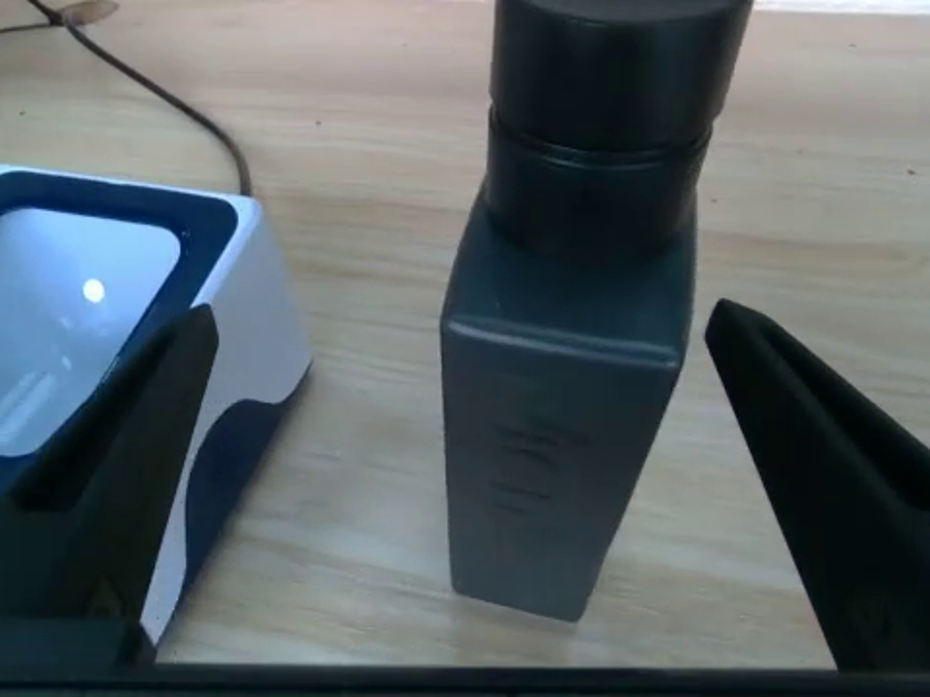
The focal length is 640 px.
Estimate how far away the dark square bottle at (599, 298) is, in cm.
9.0
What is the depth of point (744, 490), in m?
0.185
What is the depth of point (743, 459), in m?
0.192
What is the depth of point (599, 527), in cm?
12.0
